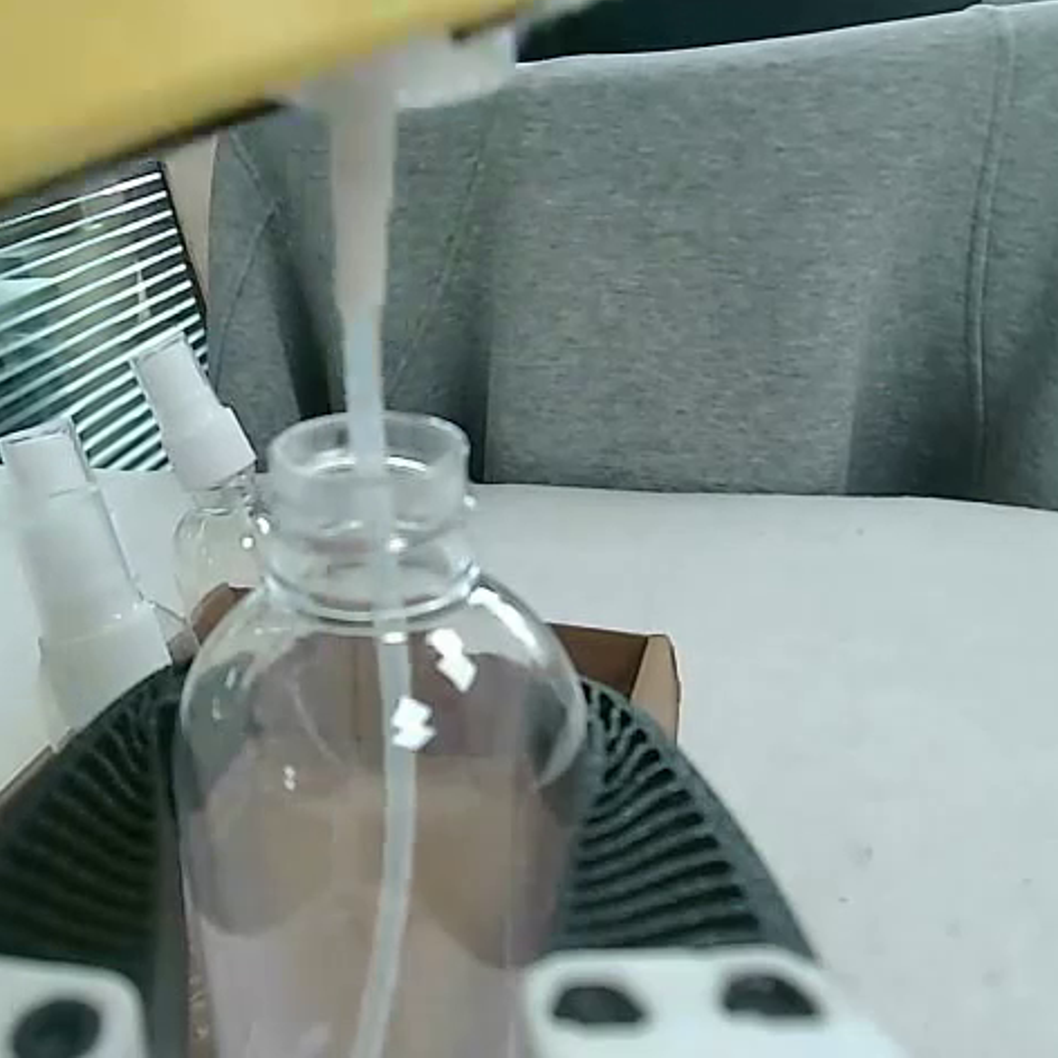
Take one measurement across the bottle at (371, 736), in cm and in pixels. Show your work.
Actual size ≈ 4.4 cm
Edges: (178, 736), (586, 736)
Size in pixels = 586 - 178 = 408 px
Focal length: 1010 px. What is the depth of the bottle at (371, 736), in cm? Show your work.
Distance from the camera = focal length · actual size / size in pixels = 1010 · 4.4 / 408 = 10.9 cm
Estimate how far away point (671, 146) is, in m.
0.43
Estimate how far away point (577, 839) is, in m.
0.10
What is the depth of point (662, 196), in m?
0.44
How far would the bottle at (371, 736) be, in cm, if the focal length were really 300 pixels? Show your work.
Distance from the camera = focal length · actual size / size in pixels = 300 · 4.4 / 408 = 3.2 cm
